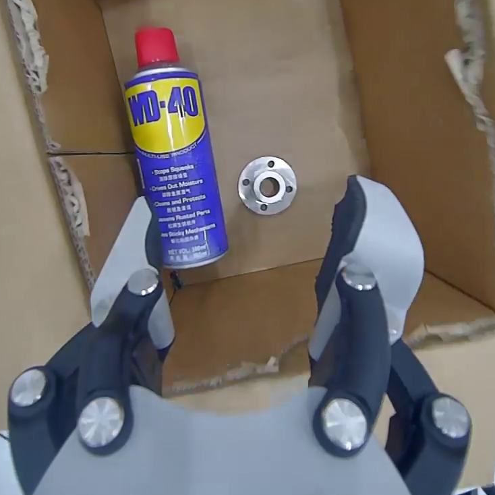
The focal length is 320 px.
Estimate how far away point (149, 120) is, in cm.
24.5
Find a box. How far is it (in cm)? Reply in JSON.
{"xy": [445, 31], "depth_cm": 17.3}
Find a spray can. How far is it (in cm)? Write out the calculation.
Location: (166, 110)
Edge pixels: (151, 28), (194, 266)
Size in the image = √((194 − 151)² + (266 − 28)²) = 242 px
True size ≈ 19.3 cm
Distance from the camera = focal length × true size / size in the image = 320 × 19.3 / 242 = 25.5 cm
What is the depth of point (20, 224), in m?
0.16
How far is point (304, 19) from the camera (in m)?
0.29
